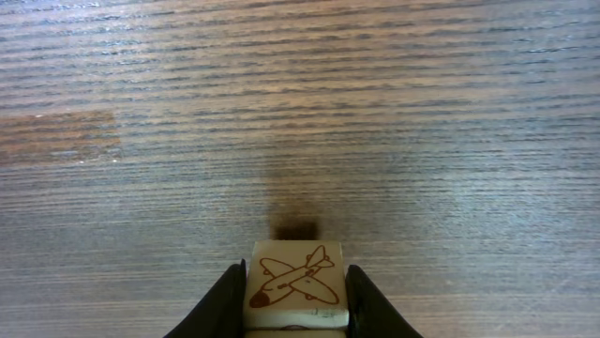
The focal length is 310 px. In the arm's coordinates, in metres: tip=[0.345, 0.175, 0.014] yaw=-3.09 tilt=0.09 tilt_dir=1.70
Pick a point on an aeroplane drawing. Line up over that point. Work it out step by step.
Aeroplane drawing: pixel (265, 297)
Spot straight below the gripper: (296, 227)
Offset right in the image ≈ -0.008 m
Offset up in the image ≈ 0.007 m (measured parallel to the ground, though from here the point appears below the landing spot)
Image right, in the arm's axes = (cos(yaw), sin(yaw)) = (cos(-3.09), sin(-3.09)) = (-0.999, -0.052)
Image up, in the arm's axes = (-sin(yaw), cos(yaw)) = (0.052, -0.999)
Move = offset right · image right + offset up · image up = -0.008 · (-0.999, -0.052) + 0.007 · (0.052, -0.999) = (0.008, -0.007) m
Target = tip + move = (0.345, 0.175) + (0.008, -0.007) = (0.353, 0.168) m
Distance to move = √(0.008² + (-0.007)²) = 0.011 m
Lined up before the move (within 0.02 m)? 0.011 < 0.02, so yes
